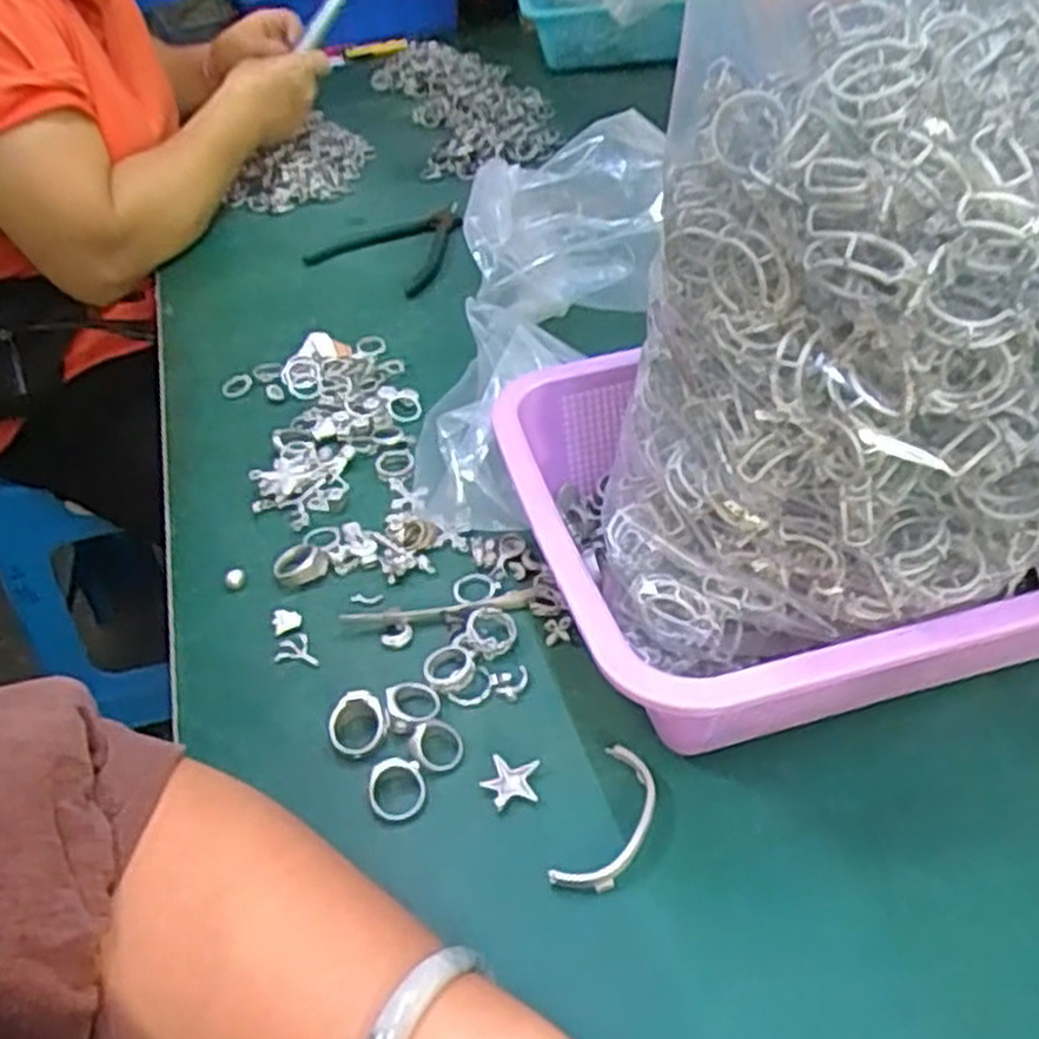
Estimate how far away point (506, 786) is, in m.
0.379
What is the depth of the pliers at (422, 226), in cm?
78.4
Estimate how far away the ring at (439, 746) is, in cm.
39.8
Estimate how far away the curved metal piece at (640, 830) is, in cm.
36.4
